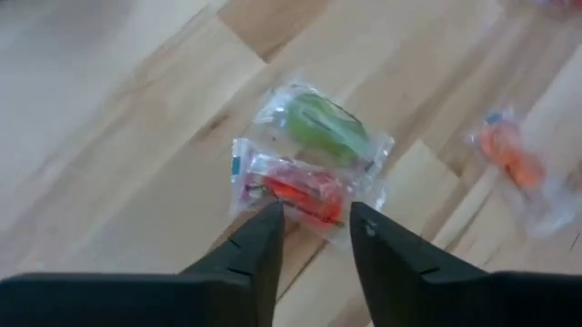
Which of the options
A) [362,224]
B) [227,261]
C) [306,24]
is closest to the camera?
[227,261]

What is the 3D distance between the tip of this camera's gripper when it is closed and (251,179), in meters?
0.05

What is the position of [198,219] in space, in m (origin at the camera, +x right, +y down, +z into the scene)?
(-0.046, 0.026, 0.143)

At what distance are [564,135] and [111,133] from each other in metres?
0.26

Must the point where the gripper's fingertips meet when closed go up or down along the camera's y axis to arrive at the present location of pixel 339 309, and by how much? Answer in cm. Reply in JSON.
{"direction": "down", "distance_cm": 5.4}

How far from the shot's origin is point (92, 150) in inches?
5.43

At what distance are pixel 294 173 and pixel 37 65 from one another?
132 mm

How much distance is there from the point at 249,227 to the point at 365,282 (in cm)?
4.0

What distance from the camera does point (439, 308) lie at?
53mm

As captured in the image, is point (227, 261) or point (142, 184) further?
point (142, 184)

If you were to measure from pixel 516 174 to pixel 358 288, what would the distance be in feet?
0.38

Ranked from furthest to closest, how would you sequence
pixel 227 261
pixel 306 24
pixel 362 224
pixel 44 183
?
pixel 306 24 > pixel 44 183 > pixel 362 224 > pixel 227 261

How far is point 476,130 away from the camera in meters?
0.17

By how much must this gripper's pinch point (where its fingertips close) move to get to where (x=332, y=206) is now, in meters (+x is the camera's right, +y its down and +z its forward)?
(0.010, 0.002, 0.044)

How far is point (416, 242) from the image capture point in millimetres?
73

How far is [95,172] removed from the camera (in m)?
0.14

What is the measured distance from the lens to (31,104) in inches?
5.34

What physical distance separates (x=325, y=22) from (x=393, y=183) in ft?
0.32

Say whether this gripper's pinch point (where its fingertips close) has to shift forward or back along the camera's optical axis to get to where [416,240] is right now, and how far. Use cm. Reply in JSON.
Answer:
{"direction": "back", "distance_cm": 3.5}

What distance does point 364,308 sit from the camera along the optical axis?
0.15 m

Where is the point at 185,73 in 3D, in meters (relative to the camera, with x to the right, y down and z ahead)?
(-0.054, -0.047, 0.148)

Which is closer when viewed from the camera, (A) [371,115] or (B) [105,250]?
(B) [105,250]

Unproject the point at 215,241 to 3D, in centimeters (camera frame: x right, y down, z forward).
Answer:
(-3.7, 3.7, 14.3)

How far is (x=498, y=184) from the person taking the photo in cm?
17.0

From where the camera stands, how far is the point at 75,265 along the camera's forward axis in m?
0.13

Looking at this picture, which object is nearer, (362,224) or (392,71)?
(362,224)

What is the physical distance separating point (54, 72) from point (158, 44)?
1.95 inches
